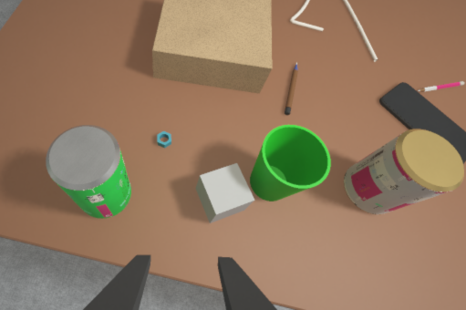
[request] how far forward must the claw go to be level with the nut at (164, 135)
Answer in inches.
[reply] 12.1 inches.
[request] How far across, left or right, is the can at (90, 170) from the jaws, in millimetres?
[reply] Left by 85 millimetres.
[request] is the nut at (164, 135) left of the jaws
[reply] Yes.
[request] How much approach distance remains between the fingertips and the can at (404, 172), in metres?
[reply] 0.197 metres.
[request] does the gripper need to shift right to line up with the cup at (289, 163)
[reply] Yes.
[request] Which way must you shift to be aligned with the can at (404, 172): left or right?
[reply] Right.
